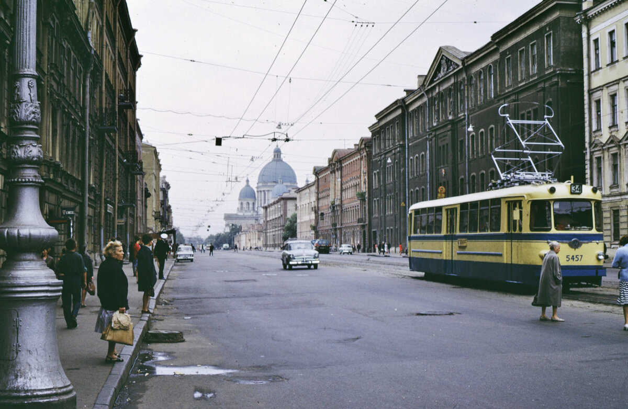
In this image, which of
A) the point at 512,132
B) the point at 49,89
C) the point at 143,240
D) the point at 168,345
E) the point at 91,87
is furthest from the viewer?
the point at 512,132

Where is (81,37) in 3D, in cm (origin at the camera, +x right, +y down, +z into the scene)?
(-1000, -718, 3161)

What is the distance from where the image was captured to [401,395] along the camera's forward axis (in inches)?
309

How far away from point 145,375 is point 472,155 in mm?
55191

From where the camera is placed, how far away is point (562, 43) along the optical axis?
156ft

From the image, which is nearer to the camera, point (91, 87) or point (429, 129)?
point (91, 87)

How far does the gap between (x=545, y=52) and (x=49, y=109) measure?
35457 mm

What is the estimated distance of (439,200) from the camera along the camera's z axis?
28250 millimetres

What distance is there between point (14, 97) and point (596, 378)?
701cm

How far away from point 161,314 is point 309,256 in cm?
2413

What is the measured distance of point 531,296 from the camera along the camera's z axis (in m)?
21.0

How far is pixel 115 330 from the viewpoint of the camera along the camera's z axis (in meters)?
9.28

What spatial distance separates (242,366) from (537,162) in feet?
125

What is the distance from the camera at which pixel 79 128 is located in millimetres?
32062

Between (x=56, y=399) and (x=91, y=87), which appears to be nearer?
(x=56, y=399)

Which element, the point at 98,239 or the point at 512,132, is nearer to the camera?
the point at 98,239

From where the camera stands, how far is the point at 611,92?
43.9 metres

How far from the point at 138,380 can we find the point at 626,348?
23.1ft

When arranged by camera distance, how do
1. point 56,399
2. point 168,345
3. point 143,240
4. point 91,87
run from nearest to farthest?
1. point 56,399
2. point 168,345
3. point 143,240
4. point 91,87

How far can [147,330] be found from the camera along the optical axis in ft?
45.9

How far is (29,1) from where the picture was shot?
664cm

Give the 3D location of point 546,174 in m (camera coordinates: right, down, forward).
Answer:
(8.03, -1.04, 25.31)

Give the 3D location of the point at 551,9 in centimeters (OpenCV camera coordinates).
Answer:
(1560, -1279, 4812)
